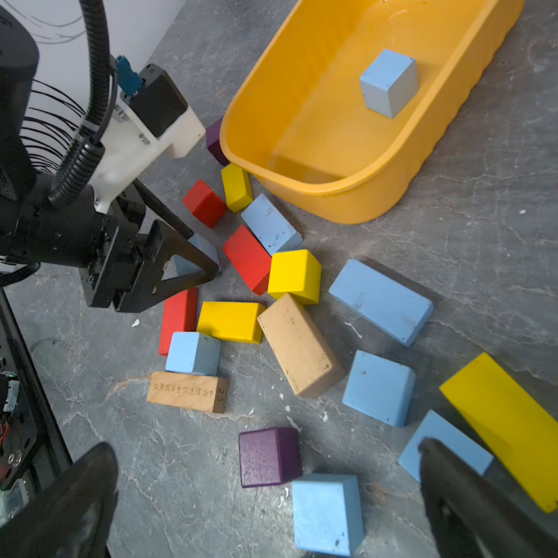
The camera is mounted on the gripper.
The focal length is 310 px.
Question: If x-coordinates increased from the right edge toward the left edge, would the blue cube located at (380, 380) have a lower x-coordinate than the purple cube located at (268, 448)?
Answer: yes

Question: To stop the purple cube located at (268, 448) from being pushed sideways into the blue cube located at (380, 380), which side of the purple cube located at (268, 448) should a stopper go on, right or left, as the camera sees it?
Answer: right

